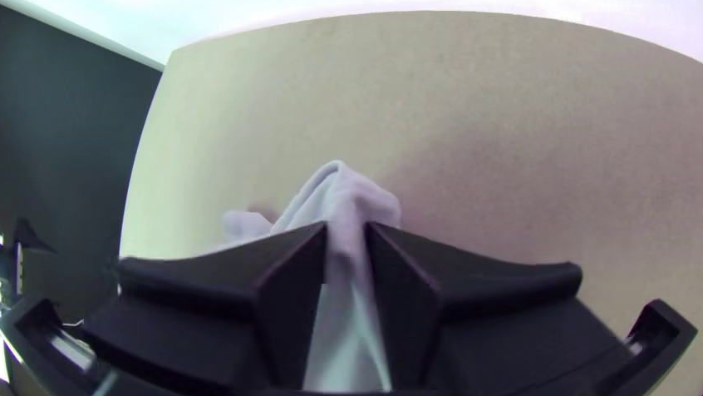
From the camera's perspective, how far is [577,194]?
0.318ft

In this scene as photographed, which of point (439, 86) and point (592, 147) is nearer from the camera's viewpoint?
point (592, 147)

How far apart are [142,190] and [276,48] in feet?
1.480

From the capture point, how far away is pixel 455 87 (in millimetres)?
136

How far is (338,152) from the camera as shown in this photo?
179 millimetres

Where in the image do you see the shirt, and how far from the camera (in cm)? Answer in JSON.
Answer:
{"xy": [337, 193], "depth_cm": 12.2}

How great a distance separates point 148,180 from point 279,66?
0.405 meters

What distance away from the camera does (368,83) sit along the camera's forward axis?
171 mm

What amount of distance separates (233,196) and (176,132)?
0.233 metres

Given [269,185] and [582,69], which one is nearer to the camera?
[582,69]

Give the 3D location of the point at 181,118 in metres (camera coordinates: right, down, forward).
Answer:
(-0.263, -0.113, 0.372)

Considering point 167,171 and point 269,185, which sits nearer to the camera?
point 269,185

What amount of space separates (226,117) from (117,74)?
4.827ft

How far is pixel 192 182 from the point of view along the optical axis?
30.7cm

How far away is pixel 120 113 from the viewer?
1.132m

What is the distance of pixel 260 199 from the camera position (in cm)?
22.0

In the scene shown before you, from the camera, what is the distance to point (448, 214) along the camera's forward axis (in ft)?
0.438

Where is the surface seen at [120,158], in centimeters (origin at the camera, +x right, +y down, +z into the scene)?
(-128.4, -16.0, 119.2)
